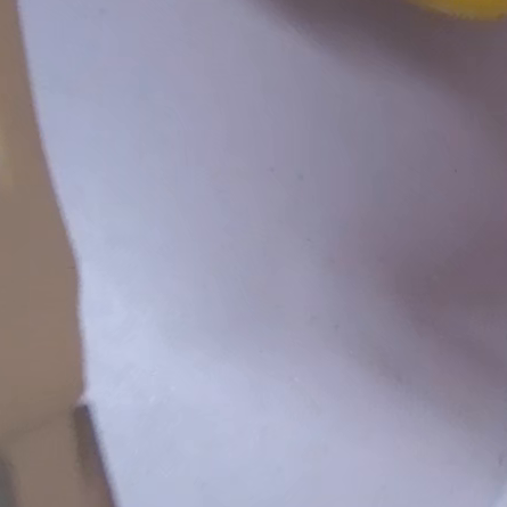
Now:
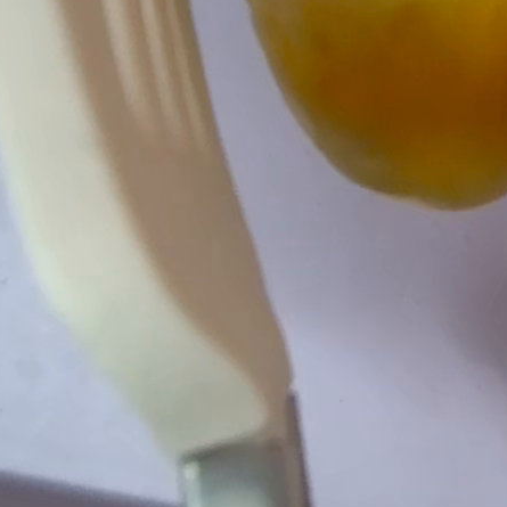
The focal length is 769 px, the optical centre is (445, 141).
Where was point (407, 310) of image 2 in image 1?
[325, 333]
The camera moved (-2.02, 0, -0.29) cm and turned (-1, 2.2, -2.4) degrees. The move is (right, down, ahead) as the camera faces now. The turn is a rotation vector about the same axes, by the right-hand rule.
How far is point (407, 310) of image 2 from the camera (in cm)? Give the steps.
In image 1: (325, 333)
Lens distortion: small, but non-square pixels can throw off triangulation
Depth ≈ 13.5 cm
